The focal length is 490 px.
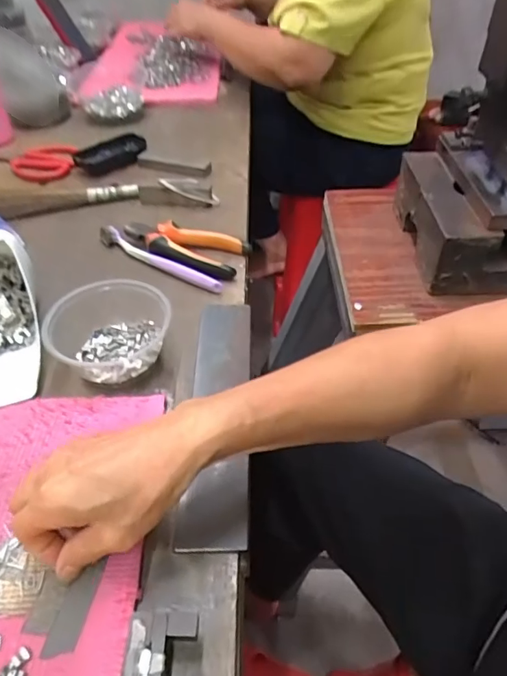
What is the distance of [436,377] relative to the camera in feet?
1.073

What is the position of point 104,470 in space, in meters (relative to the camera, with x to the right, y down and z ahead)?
(-0.085, 0.075, 0.280)

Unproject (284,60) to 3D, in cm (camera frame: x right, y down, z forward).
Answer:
(5.8, -50.9, 90.1)

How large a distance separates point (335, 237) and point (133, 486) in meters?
0.471

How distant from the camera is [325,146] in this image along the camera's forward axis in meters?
1.139

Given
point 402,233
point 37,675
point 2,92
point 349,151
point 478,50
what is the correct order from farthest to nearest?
point 478,50
point 349,151
point 2,92
point 402,233
point 37,675

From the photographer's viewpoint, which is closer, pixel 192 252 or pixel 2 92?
pixel 192 252

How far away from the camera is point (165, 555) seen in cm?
33.4

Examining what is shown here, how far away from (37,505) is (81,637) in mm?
88

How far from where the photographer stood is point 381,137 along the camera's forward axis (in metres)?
1.117

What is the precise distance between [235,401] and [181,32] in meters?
1.063

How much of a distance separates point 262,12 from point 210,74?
19.54 inches

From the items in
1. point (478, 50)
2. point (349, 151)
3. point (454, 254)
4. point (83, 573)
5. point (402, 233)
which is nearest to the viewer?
point (83, 573)

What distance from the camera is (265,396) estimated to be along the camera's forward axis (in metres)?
0.310

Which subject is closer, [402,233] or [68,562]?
[68,562]

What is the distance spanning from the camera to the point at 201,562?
33.1 centimetres

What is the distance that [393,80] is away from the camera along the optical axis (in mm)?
1021

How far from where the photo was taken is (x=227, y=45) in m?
0.981

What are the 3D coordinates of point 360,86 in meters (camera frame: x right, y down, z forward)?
(0.221, -0.521, 1.020)

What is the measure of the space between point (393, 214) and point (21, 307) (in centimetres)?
49.8

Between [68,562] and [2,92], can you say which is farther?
[2,92]

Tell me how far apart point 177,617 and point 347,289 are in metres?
0.393

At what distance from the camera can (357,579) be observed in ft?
1.760
